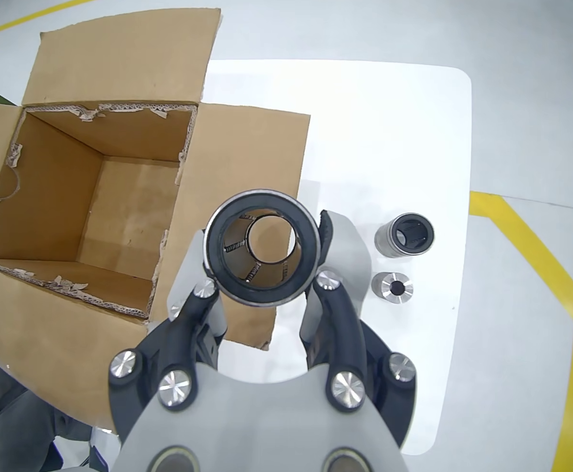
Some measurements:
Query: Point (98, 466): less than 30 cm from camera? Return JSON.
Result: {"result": false}
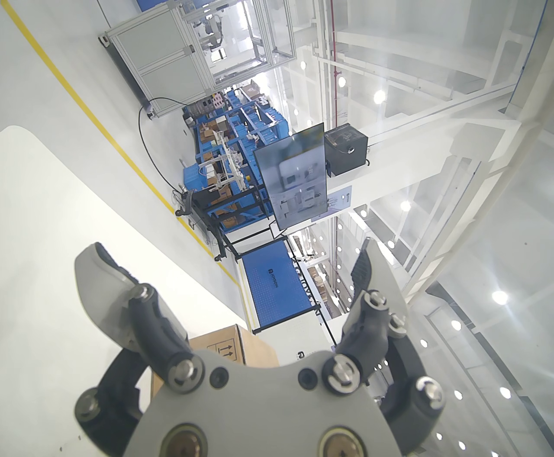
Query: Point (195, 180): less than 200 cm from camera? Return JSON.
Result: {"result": false}
